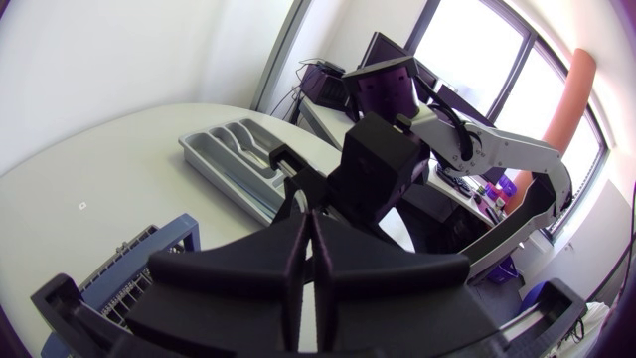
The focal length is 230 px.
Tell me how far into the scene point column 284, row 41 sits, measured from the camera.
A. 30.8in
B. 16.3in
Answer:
A.
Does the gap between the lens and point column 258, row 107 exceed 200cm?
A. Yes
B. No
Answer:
B.
